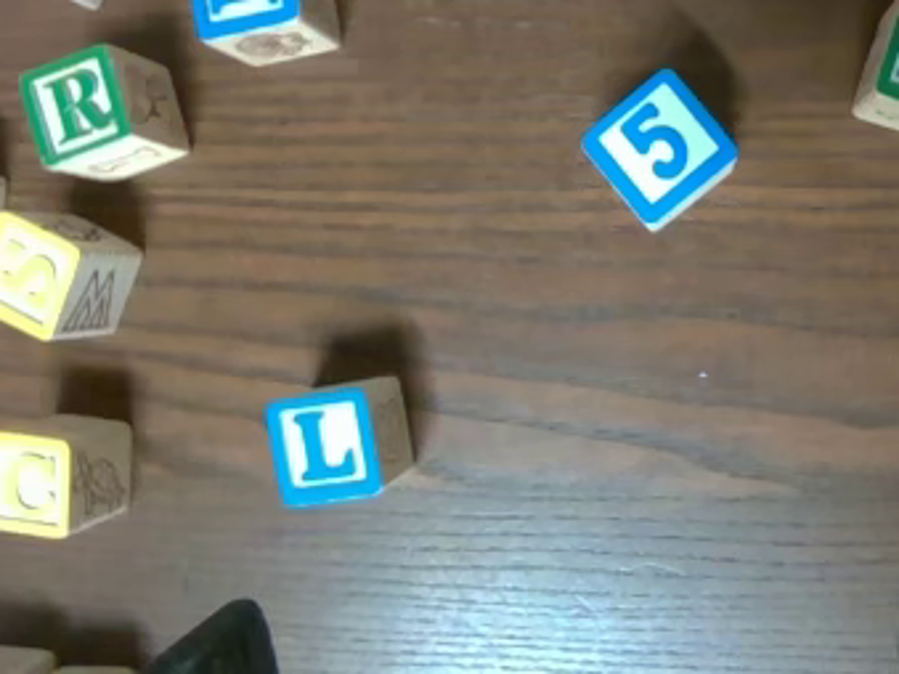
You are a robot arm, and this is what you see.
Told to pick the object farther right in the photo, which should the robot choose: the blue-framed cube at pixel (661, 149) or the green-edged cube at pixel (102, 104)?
the blue-framed cube
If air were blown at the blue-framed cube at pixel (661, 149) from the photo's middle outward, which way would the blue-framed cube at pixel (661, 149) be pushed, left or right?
right
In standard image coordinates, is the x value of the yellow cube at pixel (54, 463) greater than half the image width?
no
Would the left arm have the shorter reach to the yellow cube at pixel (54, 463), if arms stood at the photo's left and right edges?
yes
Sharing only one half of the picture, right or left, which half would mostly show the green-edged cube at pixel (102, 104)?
left
